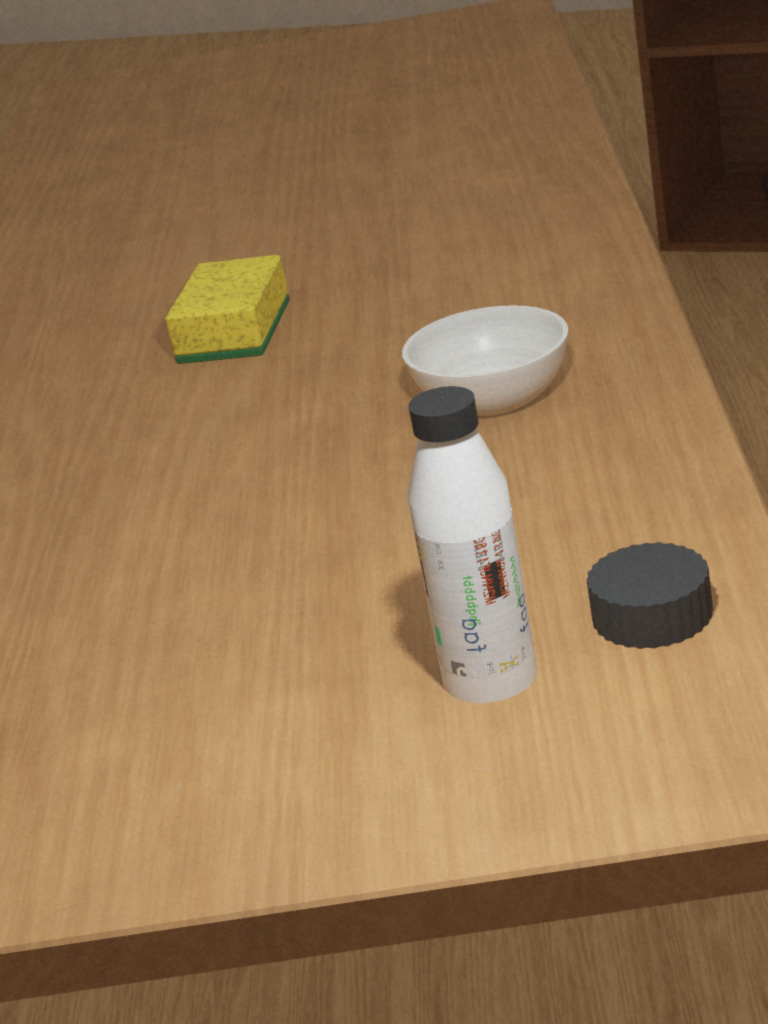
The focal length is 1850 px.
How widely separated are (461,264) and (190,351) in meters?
0.222

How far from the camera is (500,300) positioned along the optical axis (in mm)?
1307

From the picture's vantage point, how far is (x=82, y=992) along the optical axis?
1672 millimetres

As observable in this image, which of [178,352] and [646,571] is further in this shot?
[178,352]

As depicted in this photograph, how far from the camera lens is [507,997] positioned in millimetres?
1572

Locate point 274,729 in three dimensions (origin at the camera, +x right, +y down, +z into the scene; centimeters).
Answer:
(-5.3, 10.5, 88.8)

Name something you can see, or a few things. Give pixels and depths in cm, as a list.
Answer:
- cap (650, 595): 88.9 cm
- bottle (468, 552): 83.7 cm

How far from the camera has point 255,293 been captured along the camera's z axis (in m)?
1.299

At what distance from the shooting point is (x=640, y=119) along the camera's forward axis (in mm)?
3595

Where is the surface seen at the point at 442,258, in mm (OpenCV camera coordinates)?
(44, -192, 1399)

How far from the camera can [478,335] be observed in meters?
1.194

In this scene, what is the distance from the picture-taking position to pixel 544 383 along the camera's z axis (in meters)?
1.128

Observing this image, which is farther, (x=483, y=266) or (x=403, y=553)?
(x=483, y=266)

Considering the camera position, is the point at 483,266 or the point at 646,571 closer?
the point at 646,571

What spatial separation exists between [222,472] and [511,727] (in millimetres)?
351

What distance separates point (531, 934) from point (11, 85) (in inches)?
141.69

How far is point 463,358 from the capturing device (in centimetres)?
119.2

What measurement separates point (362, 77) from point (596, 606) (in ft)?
3.632
